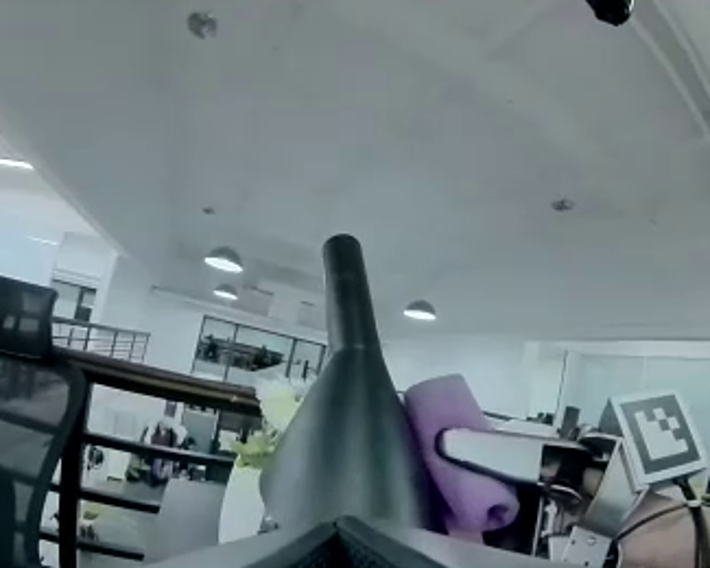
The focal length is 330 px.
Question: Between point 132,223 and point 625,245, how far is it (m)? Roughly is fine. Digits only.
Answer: 6.5

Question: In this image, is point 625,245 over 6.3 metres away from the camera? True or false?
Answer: false

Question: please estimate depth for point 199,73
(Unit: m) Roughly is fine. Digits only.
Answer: 2.6

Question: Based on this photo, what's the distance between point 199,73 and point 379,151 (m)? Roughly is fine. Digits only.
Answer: 1.9

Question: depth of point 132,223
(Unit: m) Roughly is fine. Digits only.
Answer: 4.1

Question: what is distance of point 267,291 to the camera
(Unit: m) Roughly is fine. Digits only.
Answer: 6.7

